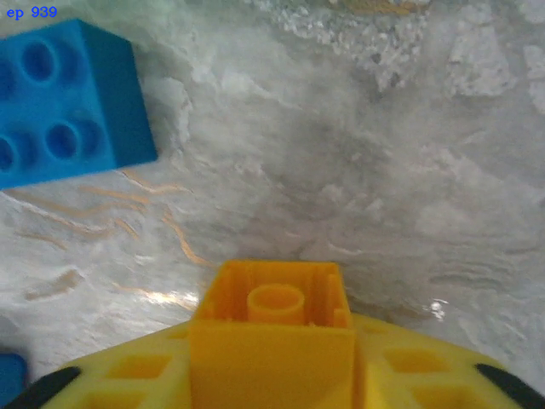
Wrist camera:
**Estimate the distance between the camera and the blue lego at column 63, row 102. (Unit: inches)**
2.8 in

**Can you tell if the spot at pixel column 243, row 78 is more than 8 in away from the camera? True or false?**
false

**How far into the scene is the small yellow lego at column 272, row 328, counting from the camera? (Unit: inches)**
2.5 in

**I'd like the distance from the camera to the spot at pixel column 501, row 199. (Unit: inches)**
3.2 in

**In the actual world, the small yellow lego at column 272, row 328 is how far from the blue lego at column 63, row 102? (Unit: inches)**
2.6 in

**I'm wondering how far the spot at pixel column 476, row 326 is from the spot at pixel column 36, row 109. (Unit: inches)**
4.8 in

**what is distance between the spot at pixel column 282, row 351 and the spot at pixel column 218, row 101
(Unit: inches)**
2.4 in

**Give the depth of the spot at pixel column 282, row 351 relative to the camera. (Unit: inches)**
2.5 in

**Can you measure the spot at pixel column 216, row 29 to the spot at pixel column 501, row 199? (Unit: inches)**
3.2 in

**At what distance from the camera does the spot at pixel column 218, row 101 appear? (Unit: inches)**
3.4 in

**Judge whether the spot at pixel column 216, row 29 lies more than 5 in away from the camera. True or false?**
false

